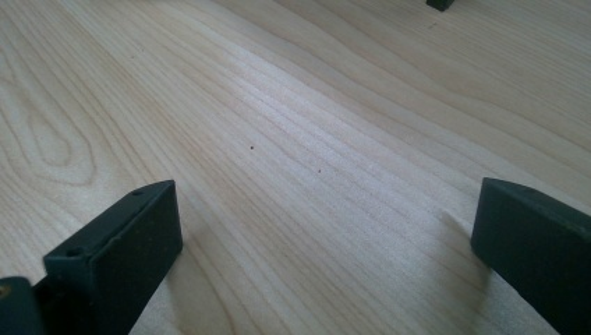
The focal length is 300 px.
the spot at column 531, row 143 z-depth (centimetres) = 12.8
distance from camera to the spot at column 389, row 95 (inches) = 5.6
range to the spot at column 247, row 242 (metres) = 0.111
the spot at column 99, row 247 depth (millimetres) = 58
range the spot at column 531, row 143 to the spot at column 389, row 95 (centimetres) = 6.3
